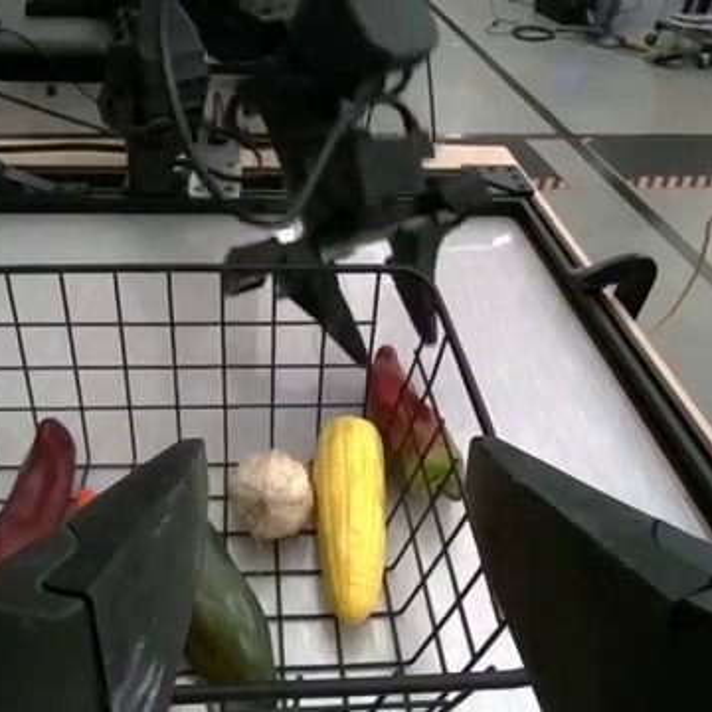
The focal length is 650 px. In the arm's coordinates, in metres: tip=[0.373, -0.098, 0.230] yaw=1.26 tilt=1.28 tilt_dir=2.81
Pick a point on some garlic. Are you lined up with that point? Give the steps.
Garlic: at (273, 495)
Spot straight below the gripper: below the picture
Offset right in the picture ≈ -0.003 m
Offset up in the picture ≈ 0.150 m
Picture right, in the arm's axes = (cos(yaw), sin(yaw)) = (cos(1.26), sin(1.26)) = (0.306, 0.952)
Picture up, in the arm's axes = (-sin(yaw), cos(yaw)) = (-0.952, 0.306)
Move = offset right * picture right + offset up * picture up = -0.003 * (0.306, 0.952) + 0.150 * (-0.952, 0.306) = (-0.144, 0.043) m
New position = tip + move = (0.373, -0.098) + (-0.144, 0.043) = (0.229, -0.055) m
Distance to move = sqrt((-0.144)^2 + 0.043^2) = 0.150 m
Lined up (within 0.02 m)? 0.150 >= 0.02, so no
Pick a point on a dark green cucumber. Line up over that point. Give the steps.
Dark green cucumber: at (228, 653)
Spot straight below the gripper: below the picture
Offset right in the picture ≈ -0.022 m
Offset up in the picture ≈ 0.076 m
Picture right, in the arm's axes = (cos(yaw), sin(yaw)) = (cos(1.26), sin(1.26)) = (0.306, 0.952)
Picture up, in the arm's axes = (-sin(yaw), cos(yaw)) = (-0.952, 0.306)
Move = offset right * picture right + offset up * picture up = -0.022 * (0.306, 0.952) + 0.076 * (-0.952, 0.306) = (-0.079, 0.002) m
New position = tip + move = (0.373, -0.098) + (-0.079, 0.002) = (0.294, -0.096) m
Distance to move = sqrt((-0.079)^2 + 0.002^2) = 0.079 m
Lined up already (within 0.02 m)? 0.079 >= 0.02, so no
